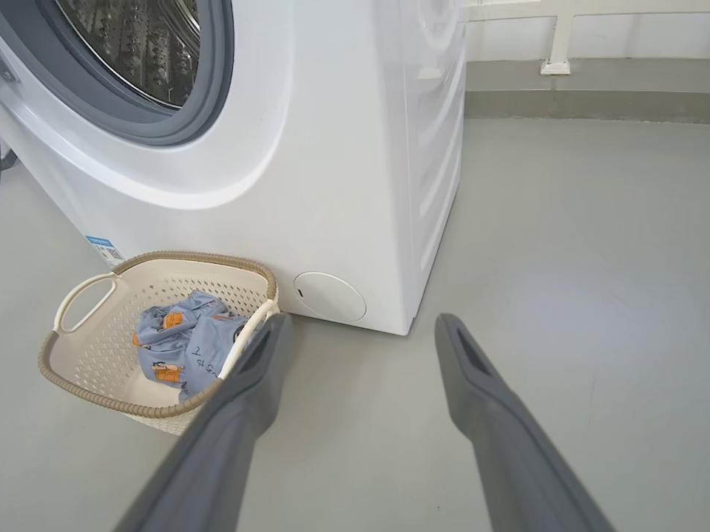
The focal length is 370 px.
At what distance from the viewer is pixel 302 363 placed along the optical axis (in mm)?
497

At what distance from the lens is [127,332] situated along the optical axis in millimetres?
522

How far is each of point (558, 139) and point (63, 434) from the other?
1050mm

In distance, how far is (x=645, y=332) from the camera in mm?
448

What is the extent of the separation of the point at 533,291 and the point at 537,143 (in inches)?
17.94

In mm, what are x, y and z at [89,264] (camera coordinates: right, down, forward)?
(-569, -2, 768)

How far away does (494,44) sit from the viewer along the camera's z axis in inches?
37.39

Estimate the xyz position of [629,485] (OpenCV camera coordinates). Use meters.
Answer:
(0.257, 0.207, 0.335)

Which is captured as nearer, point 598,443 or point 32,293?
point 598,443

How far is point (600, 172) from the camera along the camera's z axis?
0.71m

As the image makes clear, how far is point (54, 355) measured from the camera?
0.43 meters

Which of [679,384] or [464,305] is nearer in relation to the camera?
[679,384]

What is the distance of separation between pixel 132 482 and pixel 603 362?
0.57m

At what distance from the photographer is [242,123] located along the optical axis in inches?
13.86

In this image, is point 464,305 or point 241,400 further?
point 464,305

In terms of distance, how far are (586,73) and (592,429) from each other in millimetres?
878

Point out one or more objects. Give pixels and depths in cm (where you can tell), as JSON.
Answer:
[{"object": "grey gasket", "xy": [214, 89], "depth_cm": 33.2}, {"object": "steel drum", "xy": [129, 44]}]

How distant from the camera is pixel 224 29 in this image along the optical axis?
0.29 meters
